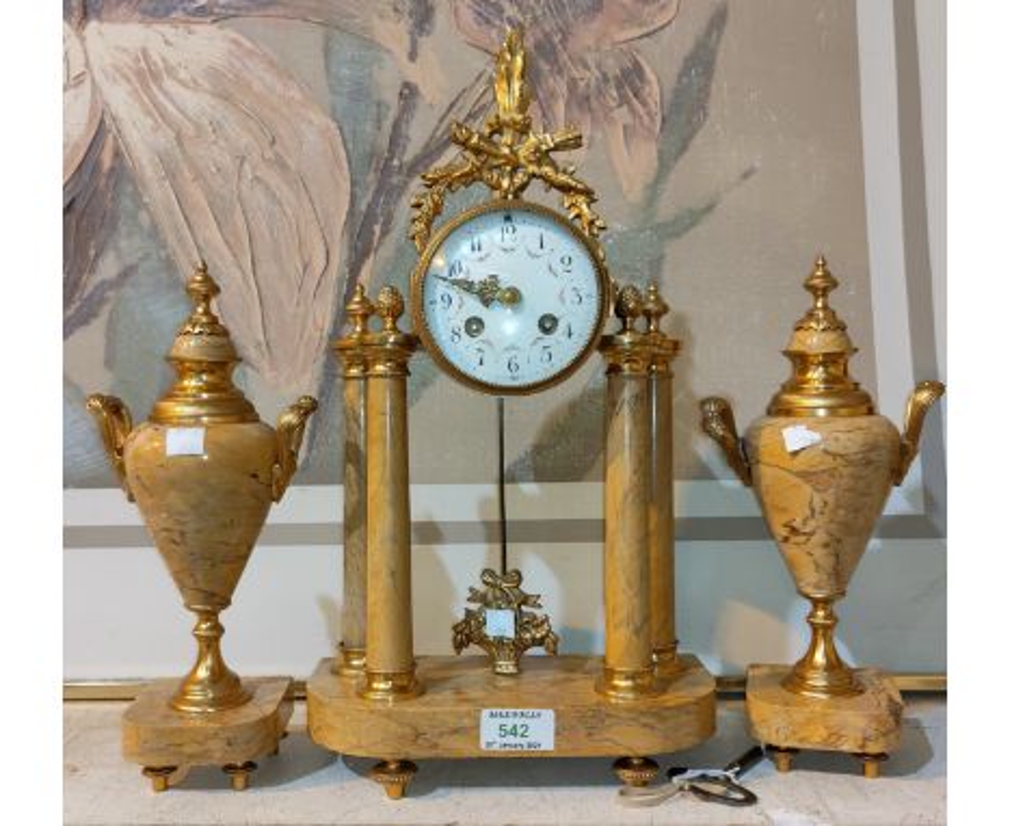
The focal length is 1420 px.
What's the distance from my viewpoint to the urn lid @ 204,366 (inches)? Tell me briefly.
Depth: 31.2 inches.
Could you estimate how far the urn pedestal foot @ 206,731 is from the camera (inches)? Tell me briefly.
30.4 inches, roughly.
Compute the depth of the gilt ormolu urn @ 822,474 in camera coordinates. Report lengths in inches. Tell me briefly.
That's 30.8 inches.
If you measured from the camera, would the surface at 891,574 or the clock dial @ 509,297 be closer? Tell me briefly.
That would be the clock dial @ 509,297.
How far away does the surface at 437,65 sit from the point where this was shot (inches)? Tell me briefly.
36.5 inches.
